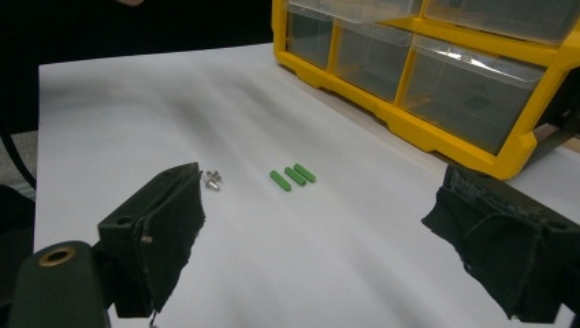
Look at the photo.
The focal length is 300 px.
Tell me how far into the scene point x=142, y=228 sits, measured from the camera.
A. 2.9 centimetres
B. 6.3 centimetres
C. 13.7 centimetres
B.
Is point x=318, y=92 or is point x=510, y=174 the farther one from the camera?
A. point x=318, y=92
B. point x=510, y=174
A.
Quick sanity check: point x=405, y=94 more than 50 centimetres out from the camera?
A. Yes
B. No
B.
